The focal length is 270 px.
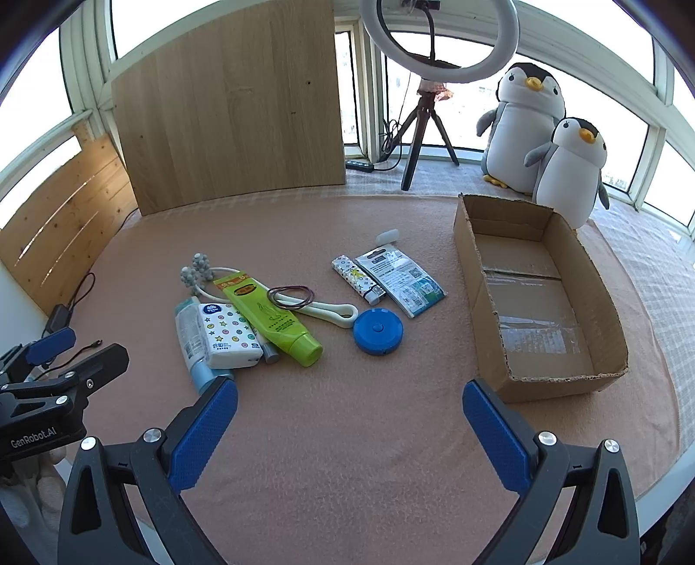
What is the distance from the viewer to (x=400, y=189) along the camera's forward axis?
1.479ft

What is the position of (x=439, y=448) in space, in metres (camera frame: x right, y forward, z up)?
(0.077, 0.195, -0.125)

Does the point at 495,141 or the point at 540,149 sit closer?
the point at 540,149

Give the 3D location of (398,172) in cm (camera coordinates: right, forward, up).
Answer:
(9.9, 49.3, 26.1)

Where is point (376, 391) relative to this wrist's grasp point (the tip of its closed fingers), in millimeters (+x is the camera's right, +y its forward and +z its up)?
(24, 106, -45)

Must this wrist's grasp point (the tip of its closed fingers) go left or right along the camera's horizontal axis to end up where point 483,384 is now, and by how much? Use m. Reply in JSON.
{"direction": "right", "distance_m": 0.052}

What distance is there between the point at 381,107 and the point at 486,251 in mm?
366

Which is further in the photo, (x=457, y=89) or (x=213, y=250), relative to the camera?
(x=457, y=89)

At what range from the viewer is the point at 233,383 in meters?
0.10

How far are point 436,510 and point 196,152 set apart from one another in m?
0.68

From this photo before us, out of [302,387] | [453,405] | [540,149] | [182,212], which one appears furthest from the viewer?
[182,212]

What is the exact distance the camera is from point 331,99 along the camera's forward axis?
365mm

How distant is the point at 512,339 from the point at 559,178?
0.30 metres

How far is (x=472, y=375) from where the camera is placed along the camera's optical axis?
0.23 metres

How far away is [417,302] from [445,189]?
28.6 centimetres

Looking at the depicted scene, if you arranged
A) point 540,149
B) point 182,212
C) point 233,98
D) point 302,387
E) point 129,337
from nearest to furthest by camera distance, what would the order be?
point 302,387
point 129,337
point 540,149
point 233,98
point 182,212

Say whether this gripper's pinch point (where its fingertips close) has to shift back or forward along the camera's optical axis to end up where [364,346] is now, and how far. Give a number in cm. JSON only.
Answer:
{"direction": "forward", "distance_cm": 12.3}

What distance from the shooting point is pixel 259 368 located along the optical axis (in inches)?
10.13

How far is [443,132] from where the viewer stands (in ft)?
1.42

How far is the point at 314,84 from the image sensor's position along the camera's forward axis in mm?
345

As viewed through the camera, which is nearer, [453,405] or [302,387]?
[453,405]

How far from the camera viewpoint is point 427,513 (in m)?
0.16

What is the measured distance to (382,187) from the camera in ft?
1.50

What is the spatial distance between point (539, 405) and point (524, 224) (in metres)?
0.26

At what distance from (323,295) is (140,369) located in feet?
0.86

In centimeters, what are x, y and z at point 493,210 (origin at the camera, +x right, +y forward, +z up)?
(20.2, 32.0, 12.8)

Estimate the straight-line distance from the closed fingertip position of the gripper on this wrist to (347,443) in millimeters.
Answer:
115
